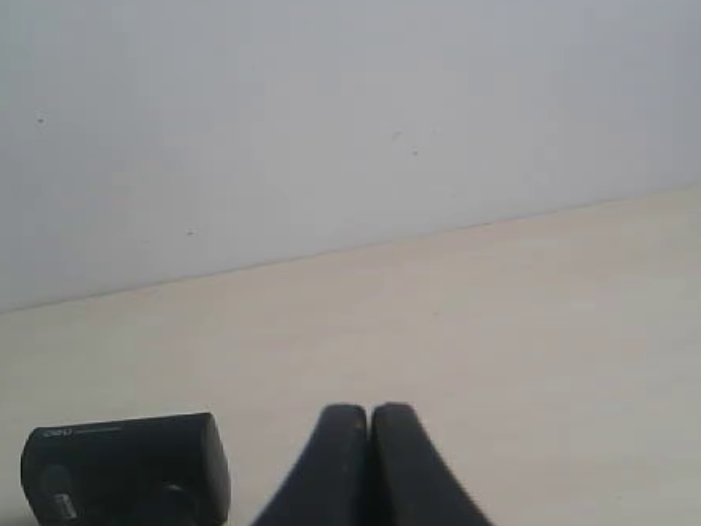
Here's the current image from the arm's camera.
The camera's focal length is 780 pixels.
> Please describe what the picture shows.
The picture shows a pale, light wood-coloured surface against a plain light grey wall, with a black, rounded object at the lower left and two dark gripper fingers at the bottom centre.
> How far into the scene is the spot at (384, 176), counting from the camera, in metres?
0.681
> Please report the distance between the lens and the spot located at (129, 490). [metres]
0.397
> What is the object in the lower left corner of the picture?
It is a black object with rounded edges and small light markings, though its exact purpose is unclear.
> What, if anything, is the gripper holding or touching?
Nothing visible
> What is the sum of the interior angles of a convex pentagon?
540 degrees
